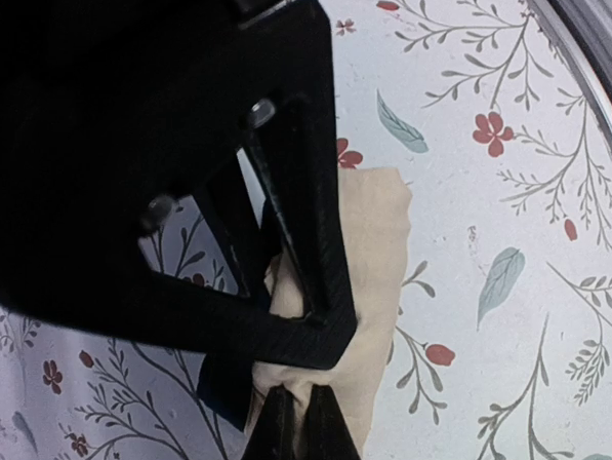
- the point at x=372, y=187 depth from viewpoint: 0.089 m
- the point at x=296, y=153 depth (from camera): 0.062 m
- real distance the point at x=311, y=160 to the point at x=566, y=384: 0.124 m
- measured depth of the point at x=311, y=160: 0.063 m
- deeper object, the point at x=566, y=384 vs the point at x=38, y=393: the point at x=38, y=393
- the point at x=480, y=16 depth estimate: 0.132 m
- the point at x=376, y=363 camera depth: 0.105 m
